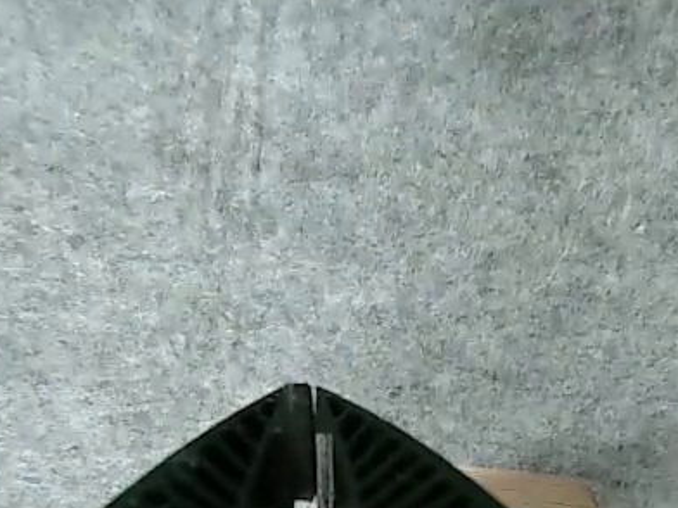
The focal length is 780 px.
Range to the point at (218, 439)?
It's about 4.5 in away.
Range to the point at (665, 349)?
It's about 8.7 in away.
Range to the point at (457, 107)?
It's about 7.2 in away.
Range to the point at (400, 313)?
It's about 8.3 in away.
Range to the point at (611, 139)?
It's about 7.4 in away.
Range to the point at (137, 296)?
It's about 8.1 in away.
